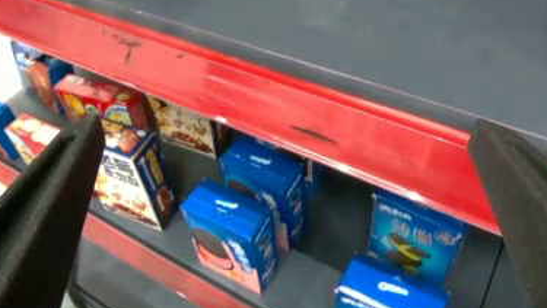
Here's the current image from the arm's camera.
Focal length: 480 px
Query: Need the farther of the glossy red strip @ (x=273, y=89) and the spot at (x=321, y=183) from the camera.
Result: the spot at (x=321, y=183)
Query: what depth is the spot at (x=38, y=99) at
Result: around 33 inches
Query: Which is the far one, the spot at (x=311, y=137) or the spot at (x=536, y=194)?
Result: the spot at (x=311, y=137)
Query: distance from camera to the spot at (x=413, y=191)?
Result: around 10 inches
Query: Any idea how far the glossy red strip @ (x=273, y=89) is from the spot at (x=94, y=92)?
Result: around 20 inches
